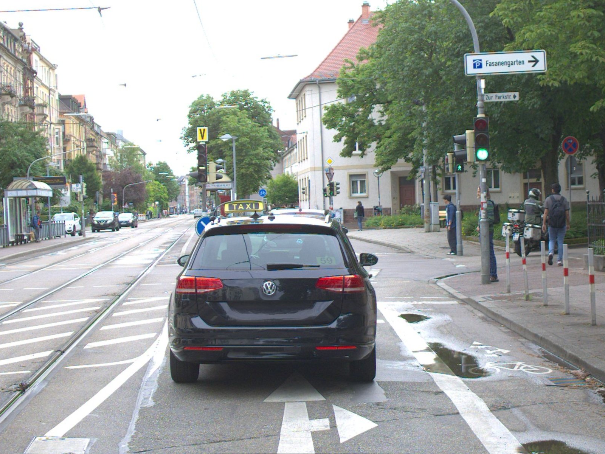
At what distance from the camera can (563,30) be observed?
30.4m

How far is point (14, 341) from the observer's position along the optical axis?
1535 centimetres

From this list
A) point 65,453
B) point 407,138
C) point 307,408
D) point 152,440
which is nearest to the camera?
point 65,453

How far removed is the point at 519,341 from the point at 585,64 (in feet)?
59.0

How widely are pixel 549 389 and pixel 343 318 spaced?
95.0 inches

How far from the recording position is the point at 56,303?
69.6 feet

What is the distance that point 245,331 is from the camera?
1006 cm

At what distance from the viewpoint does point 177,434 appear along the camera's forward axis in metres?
9.07

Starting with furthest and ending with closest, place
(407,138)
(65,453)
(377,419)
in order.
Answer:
1. (407,138)
2. (377,419)
3. (65,453)

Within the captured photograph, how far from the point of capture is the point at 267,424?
948 centimetres

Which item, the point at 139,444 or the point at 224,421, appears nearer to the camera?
the point at 139,444

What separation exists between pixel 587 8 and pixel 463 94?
13.3 m

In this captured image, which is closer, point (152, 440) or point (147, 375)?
point (152, 440)

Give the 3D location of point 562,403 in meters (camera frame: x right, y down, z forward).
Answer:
(2.11, 1.42, 10.54)

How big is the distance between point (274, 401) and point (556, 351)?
4.49 meters

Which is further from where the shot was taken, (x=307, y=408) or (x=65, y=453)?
(x=307, y=408)

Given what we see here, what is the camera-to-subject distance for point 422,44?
44264 millimetres

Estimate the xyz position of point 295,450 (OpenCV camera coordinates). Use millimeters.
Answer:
(-43, 1453, 8481)

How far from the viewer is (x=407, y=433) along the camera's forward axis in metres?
8.98

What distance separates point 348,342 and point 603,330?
5689 millimetres

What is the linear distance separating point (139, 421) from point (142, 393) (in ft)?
4.39

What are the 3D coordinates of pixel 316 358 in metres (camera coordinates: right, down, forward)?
(0.11, 1.01, 10.03)

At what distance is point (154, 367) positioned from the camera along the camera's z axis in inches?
499
